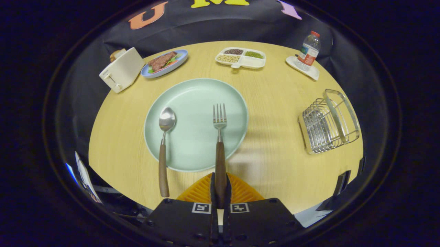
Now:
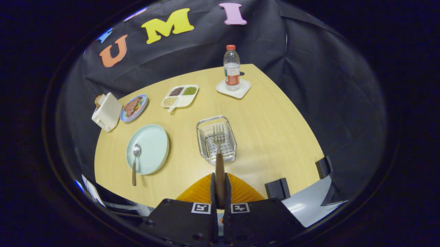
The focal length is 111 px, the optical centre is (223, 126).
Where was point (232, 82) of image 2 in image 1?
[308, 62]
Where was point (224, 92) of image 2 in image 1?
[297, 68]
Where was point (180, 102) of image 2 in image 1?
[245, 62]
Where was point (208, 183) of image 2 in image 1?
on the gripper
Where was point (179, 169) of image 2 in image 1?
[262, 157]
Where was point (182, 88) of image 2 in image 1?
[241, 50]
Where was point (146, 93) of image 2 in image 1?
[185, 49]
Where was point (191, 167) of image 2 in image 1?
[282, 154]
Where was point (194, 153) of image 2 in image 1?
[285, 132]
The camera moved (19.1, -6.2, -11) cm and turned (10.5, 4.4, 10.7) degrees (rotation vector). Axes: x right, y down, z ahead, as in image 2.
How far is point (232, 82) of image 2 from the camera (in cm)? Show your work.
Match in image 1: (308, 62)
Lens distortion: too large to triangulate
Depth ≈ 40.7 cm
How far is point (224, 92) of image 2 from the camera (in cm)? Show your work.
Match in image 1: (297, 68)
Lens distortion: too large to triangulate
Depth ≈ 44.7 cm
